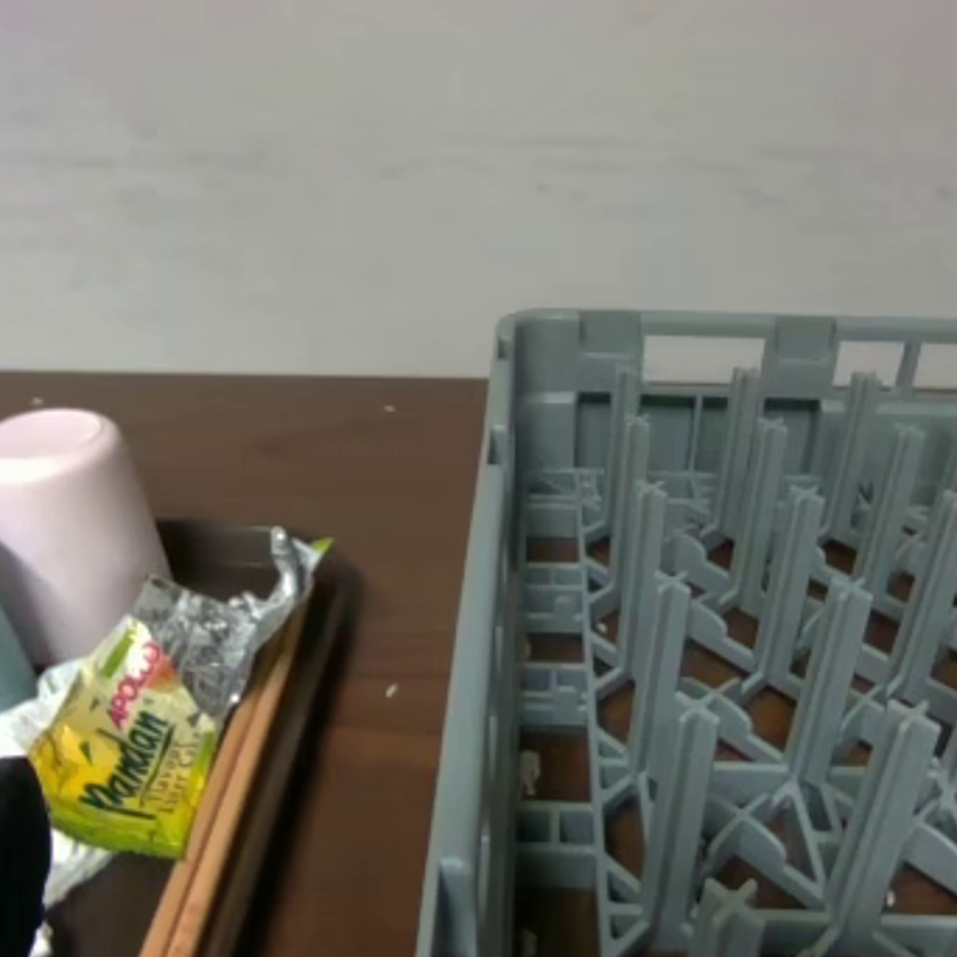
Query: From the camera's perspective, should a hand pushing the snack wrapper sideways toward the gripper start on its left or right side? Return JSON.
Result: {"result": "left"}
Query: Compared with the left side of the image, does the right side show less or more of the snack wrapper? Return JSON.
Result: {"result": "less"}
